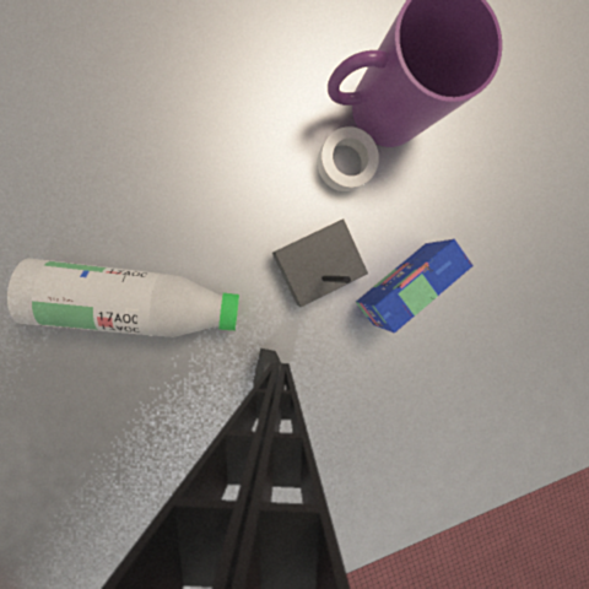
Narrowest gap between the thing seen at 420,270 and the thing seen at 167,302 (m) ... 0.106
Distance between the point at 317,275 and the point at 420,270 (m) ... 0.084
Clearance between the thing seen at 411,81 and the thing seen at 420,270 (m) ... 0.091
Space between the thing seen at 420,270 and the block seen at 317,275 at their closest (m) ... 0.017
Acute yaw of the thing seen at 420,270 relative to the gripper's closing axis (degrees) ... 40
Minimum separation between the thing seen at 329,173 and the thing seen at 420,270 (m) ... 0.079
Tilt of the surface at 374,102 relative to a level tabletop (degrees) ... 88
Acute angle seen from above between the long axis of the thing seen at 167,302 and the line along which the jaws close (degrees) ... 5
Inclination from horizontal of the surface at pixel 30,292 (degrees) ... 4
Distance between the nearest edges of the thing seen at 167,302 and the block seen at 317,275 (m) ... 0.041
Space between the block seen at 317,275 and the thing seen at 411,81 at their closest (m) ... 0.079
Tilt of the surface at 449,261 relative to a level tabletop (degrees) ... 0
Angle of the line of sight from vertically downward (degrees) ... 9
